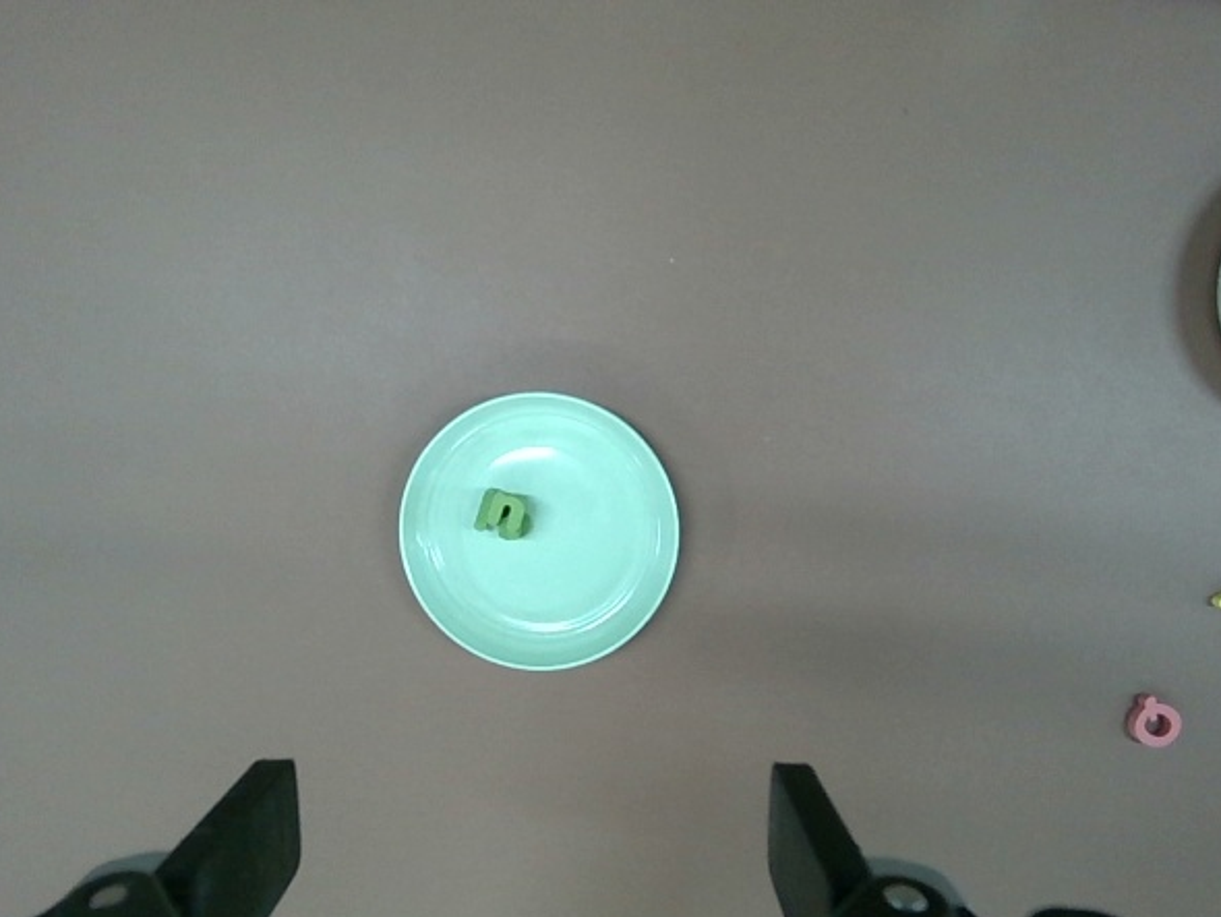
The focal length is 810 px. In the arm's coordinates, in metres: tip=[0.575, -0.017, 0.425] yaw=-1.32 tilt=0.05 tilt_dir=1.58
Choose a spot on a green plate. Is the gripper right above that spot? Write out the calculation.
Green plate: at (551, 599)
Where the gripper would land: (599, 545)
Error right in the picture: about -0.036 m
Error up in the picture: about -0.039 m
Picture right, in the arm's axes = (cos(yaw), sin(yaw)) = (cos(-1.32), sin(-1.32)) = (0.248, -0.969)
Picture up, in the arm's axes = (-sin(yaw), cos(yaw)) = (0.969, 0.248)
Move = error right * picture right + error up * picture up = -0.036 * (0.248, -0.969) + (-0.039) * (0.969, 0.248) = (-0.047, 0.025) m
Target = tip + move = (0.575, -0.017) + (-0.047, 0.025) = (0.528, 0.008) m
Length of the move = sqrt((-0.047)^2 + 0.025^2) = 0.053 m
Lined up (within 0.02 m)? 0.053 >= 0.02, so no
